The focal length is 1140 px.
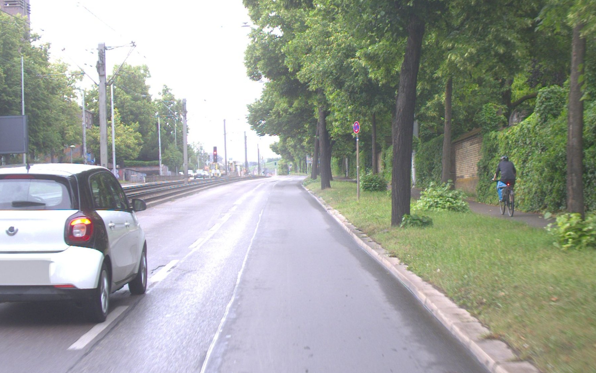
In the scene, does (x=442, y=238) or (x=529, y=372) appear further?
(x=442, y=238)

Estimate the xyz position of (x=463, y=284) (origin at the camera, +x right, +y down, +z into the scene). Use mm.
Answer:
(1825, 1068, 12638)

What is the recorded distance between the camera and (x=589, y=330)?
8775mm

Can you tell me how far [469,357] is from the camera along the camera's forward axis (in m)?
9.09

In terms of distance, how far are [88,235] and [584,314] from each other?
4.31m

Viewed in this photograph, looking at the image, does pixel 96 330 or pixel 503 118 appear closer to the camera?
pixel 96 330

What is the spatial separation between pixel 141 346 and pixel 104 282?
1197 mm

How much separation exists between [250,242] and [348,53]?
1747 centimetres

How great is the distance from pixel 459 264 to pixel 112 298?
5.11 meters

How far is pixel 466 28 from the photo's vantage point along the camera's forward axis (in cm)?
2155

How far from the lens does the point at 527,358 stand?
27.6ft

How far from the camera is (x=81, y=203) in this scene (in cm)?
1027

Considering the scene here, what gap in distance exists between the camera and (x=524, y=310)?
1018cm

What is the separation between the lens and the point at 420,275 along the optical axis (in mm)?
14810

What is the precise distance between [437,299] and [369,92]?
27.9 metres

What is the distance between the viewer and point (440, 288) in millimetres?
13309

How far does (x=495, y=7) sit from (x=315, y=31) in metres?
26.4

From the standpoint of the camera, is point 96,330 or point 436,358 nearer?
point 436,358

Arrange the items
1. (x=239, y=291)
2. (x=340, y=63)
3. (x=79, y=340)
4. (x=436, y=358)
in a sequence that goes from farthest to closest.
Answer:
(x=340, y=63) > (x=239, y=291) > (x=79, y=340) > (x=436, y=358)

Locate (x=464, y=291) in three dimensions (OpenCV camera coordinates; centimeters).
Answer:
(177, 111, 1220)

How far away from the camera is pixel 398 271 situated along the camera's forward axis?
16.1m

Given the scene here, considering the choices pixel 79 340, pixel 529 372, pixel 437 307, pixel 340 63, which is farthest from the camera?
pixel 340 63

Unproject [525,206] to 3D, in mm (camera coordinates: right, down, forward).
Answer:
(5891, 522, 29675)
